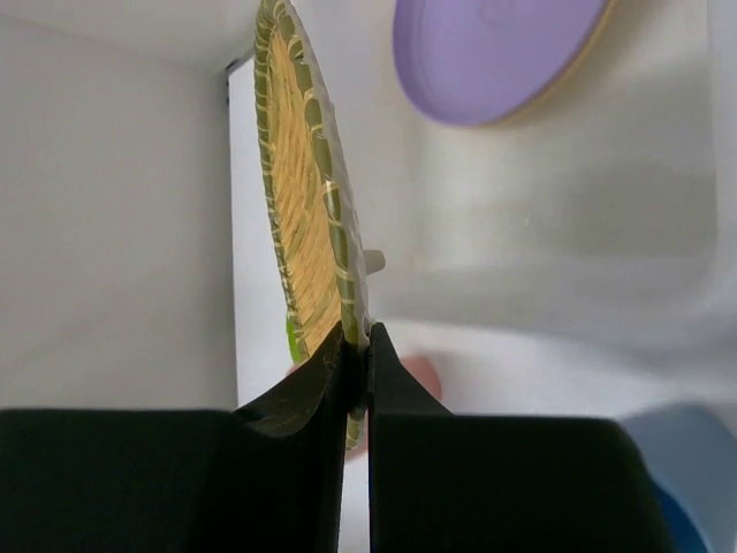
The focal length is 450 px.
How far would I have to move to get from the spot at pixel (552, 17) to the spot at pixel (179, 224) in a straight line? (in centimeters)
64.1 cm
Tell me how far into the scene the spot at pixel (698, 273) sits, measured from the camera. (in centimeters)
26.7 cm
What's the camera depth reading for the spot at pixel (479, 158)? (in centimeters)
37.9 cm
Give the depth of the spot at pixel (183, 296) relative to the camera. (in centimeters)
76.0 cm
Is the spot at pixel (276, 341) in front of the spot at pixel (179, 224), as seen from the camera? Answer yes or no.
Yes
